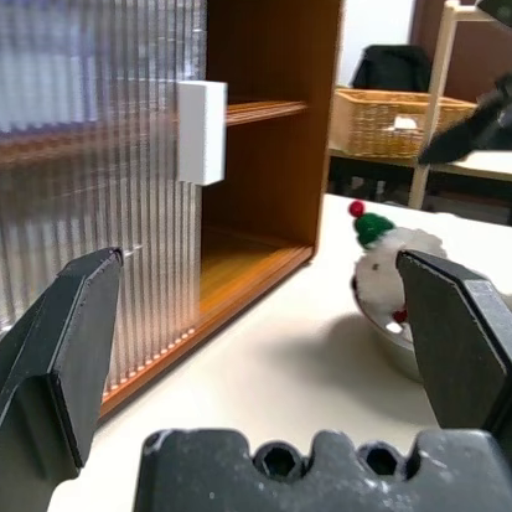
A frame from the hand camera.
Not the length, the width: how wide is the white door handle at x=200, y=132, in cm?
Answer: I'd put it at 2.8 centimetres.
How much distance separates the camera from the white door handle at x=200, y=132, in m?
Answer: It's roughly 0.287 metres from the lens.
